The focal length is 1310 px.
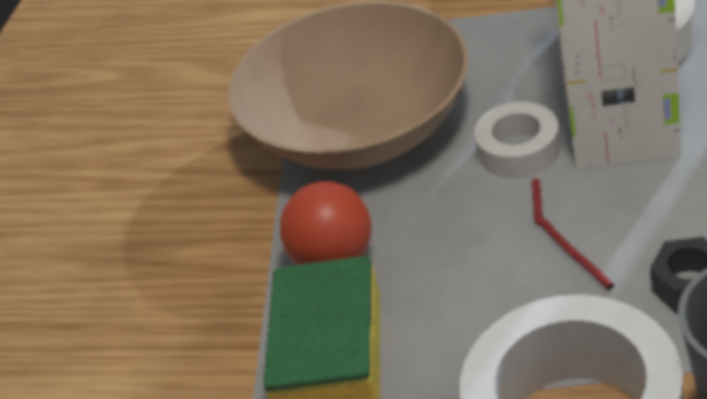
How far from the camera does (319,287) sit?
0.746 meters

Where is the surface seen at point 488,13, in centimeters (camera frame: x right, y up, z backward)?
(10.0, 13.8, -96.6)

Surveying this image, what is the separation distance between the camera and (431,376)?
0.726m

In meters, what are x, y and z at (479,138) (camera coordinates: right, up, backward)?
(0.080, 0.039, -0.834)

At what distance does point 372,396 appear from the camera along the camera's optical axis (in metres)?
0.707

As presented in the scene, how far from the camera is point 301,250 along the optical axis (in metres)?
0.770

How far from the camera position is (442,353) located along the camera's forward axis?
0.736 meters

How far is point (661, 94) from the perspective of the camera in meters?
0.780

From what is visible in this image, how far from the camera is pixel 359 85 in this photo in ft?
3.026

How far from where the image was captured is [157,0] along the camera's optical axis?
1.063 metres

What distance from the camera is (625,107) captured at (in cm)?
78.8
